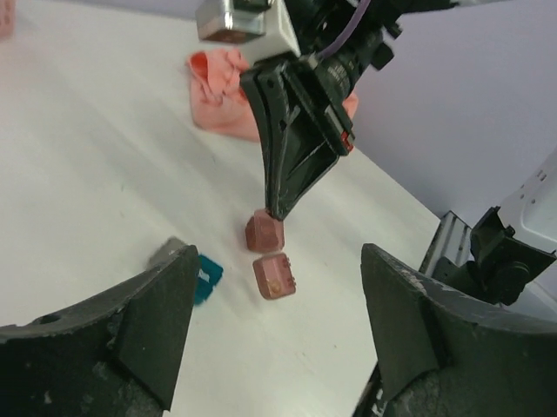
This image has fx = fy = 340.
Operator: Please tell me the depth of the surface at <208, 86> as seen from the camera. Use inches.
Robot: 21.9
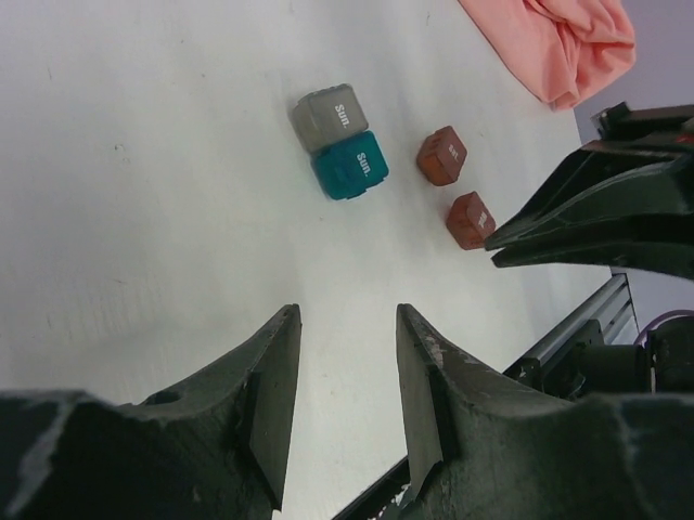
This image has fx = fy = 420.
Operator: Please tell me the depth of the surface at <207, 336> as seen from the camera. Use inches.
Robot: 7.1
